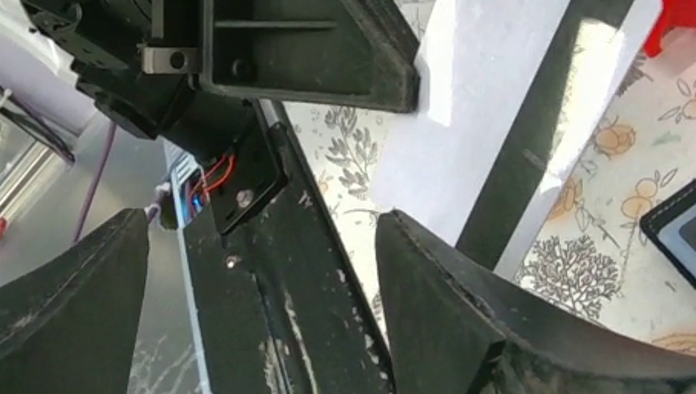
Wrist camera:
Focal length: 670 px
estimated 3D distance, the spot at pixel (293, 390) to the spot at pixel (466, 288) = 315 mm.
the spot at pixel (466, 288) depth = 98 mm.
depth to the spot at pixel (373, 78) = 185 mm.
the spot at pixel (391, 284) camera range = 134 mm.
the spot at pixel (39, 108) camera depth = 804 mm.
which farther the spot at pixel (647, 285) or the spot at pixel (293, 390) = The spot at pixel (293, 390).
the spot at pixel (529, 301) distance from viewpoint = 95 mm.
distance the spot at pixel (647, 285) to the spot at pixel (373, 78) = 174 mm.
